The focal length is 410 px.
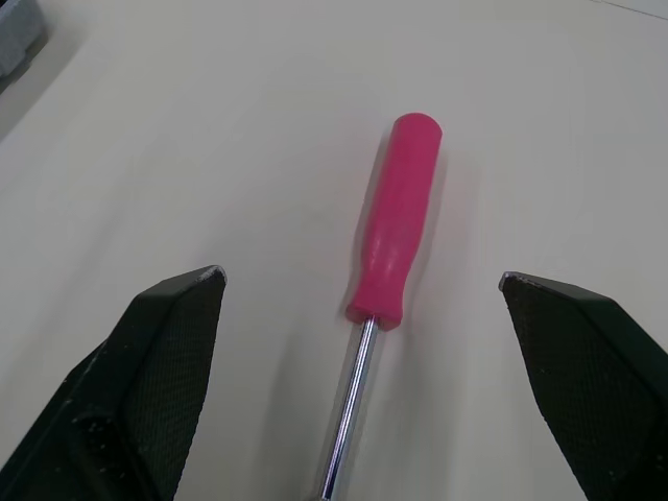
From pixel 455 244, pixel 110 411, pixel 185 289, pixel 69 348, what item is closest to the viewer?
pixel 110 411

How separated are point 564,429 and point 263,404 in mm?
85

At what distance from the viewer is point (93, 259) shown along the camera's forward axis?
14.2 cm

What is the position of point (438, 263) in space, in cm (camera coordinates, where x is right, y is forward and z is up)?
(4.0, 15.5, -0.4)

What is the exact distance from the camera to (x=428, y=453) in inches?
4.99

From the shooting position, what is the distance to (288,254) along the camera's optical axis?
0.494ft

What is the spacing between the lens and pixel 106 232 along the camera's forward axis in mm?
147

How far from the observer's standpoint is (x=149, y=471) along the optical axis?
0.062 metres

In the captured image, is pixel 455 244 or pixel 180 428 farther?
pixel 455 244

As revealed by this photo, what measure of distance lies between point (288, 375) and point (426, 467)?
0.167 feet

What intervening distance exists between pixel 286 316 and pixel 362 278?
1.15 inches

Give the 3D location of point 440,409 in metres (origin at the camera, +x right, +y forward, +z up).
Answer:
(0.035, 0.132, -0.051)

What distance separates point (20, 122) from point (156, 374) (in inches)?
6.00

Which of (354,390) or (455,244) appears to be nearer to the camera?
(354,390)

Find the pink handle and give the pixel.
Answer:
(397, 235)

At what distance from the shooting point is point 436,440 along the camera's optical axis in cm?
12.8

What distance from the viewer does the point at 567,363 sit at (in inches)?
2.95

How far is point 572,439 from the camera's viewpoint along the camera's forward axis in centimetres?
7.4
